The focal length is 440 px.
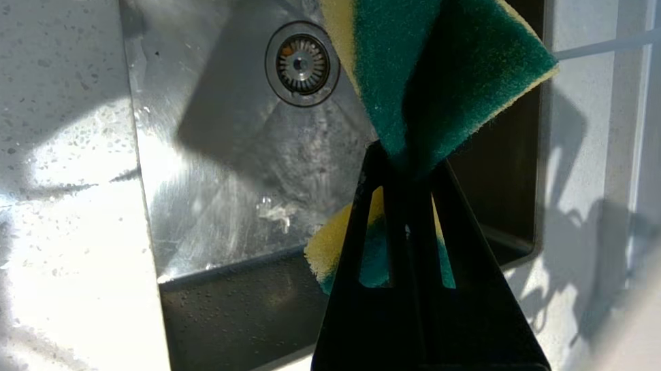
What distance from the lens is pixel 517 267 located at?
0.613m

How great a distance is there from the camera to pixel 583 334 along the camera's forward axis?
732 millimetres

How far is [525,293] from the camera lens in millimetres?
626

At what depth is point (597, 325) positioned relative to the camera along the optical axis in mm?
747
